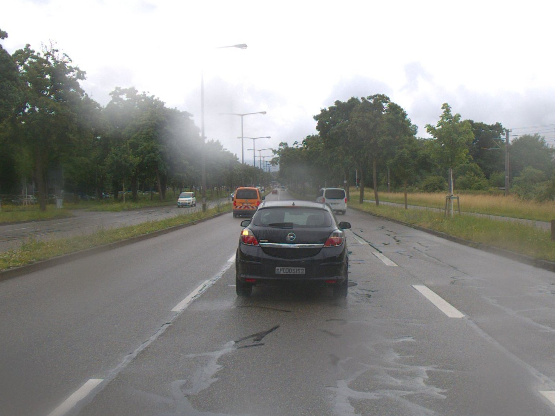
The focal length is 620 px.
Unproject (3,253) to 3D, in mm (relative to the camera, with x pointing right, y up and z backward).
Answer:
(-5907, -926, -13801)

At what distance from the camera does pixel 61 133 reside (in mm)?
47930

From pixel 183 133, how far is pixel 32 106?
34.6 metres

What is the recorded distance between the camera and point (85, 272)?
11995 mm

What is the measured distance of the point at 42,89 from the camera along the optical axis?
149 feet

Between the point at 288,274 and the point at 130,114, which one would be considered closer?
the point at 288,274

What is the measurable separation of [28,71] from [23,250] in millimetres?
33041

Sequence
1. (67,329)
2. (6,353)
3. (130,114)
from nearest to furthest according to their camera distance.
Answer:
(6,353) < (67,329) < (130,114)

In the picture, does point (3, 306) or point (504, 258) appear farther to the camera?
point (504, 258)

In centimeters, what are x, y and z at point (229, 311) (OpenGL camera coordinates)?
(-62, -128, -815)

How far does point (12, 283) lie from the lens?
10531 millimetres

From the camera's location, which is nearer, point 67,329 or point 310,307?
point 67,329

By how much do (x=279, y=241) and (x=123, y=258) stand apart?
7216mm

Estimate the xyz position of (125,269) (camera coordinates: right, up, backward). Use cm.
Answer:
(-300, -116, -1256)

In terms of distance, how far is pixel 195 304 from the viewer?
27.8ft

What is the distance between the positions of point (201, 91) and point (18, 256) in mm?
27602

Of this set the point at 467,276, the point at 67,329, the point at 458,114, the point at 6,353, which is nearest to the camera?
the point at 6,353

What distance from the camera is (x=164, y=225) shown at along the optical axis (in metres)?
24.4

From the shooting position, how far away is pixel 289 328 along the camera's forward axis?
7415mm

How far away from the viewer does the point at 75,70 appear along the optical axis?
46786 mm

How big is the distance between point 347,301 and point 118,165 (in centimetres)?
6325

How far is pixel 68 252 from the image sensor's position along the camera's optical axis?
14.4m

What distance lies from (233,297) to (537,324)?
155 inches
